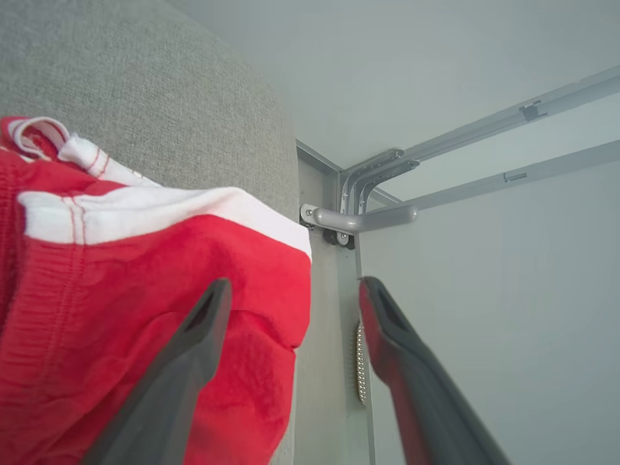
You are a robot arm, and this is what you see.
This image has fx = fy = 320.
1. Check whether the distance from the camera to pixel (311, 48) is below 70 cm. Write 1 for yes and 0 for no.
1
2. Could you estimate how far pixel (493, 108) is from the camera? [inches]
I'd say 23.0 in.
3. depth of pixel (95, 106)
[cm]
I'd say 19.5 cm.
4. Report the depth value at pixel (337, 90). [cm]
I'd estimate 58.7 cm.
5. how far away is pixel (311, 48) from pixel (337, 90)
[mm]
Around 91 mm, point to point.
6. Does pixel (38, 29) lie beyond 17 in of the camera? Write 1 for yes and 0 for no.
0
